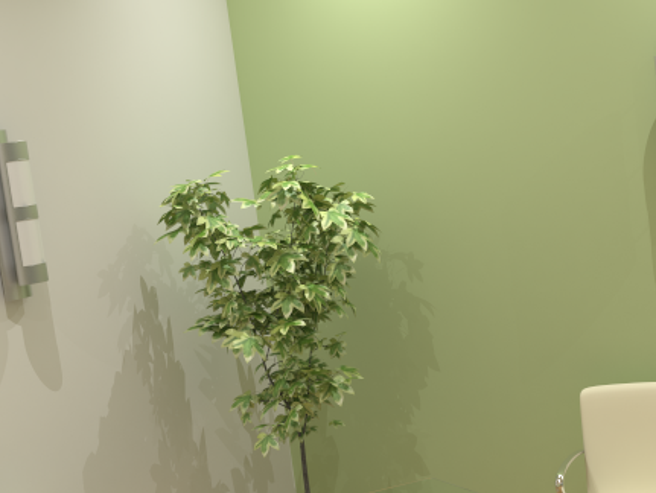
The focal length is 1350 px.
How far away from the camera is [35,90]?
484 cm

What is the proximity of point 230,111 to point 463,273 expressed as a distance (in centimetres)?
125

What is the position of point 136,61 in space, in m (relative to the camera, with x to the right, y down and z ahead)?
(-0.76, -0.73, 5.34)

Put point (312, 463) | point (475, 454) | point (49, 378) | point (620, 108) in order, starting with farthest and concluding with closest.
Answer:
point (312, 463) > point (475, 454) > point (620, 108) > point (49, 378)

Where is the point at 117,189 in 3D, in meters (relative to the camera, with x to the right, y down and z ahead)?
(-0.81, -0.22, 5.18)

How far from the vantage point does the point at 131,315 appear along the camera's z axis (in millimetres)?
5180

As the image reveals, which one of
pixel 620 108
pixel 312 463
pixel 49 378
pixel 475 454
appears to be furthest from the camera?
pixel 312 463

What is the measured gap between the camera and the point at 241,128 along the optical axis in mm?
5931

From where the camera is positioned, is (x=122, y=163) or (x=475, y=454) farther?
(x=475, y=454)

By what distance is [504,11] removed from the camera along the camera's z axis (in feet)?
17.3

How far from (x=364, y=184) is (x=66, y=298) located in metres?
1.44

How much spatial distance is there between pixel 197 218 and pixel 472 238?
1137 mm

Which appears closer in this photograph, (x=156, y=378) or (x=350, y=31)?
(x=156, y=378)

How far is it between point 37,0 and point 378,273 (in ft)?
5.91

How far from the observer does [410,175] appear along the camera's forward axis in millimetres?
5572

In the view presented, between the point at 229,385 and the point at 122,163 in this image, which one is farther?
the point at 229,385

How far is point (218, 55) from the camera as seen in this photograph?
5830 millimetres

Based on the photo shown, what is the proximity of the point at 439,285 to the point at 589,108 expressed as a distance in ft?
3.14

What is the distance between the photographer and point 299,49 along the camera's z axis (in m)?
5.76

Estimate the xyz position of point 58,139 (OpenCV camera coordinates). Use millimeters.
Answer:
(-979, -389, 4915)

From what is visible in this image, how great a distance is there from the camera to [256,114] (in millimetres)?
5913

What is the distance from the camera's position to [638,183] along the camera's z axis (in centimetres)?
510

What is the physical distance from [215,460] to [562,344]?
1498mm
